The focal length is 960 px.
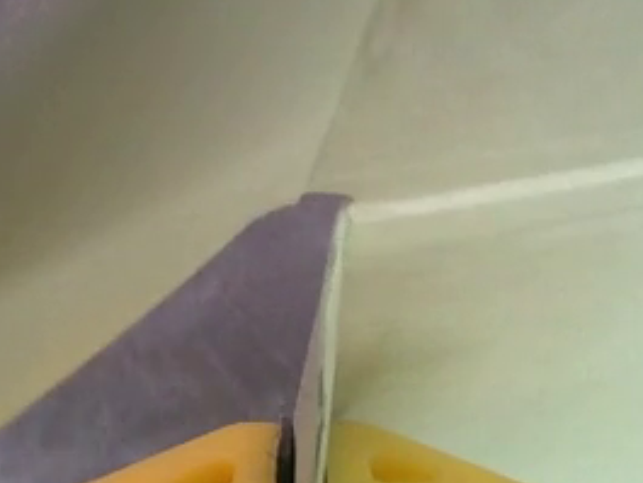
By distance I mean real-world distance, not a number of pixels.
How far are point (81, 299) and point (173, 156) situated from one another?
0.110 ft

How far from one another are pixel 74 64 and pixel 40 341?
5.5 centimetres

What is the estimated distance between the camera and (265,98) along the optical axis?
0.657 ft

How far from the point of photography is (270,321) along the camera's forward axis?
7.56 inches

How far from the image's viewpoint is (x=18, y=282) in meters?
0.18

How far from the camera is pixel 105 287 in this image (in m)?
0.18

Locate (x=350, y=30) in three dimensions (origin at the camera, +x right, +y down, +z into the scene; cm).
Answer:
(0.7, -4.7, 21.1)

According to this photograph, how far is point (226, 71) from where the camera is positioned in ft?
0.65

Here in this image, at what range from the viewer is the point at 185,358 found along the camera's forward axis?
0.18m

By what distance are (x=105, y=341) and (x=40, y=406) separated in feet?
0.05

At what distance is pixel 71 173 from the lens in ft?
0.60

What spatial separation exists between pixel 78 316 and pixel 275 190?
0.154 ft

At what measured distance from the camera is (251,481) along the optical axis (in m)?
0.08

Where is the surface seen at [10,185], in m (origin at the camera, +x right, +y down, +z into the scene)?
(-0.059, -0.011, 0.180)

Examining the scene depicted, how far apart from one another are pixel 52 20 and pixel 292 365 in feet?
0.28

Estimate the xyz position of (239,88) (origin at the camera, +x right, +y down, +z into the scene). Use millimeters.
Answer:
(-17, -32, 199)

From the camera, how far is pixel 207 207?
0.19 meters
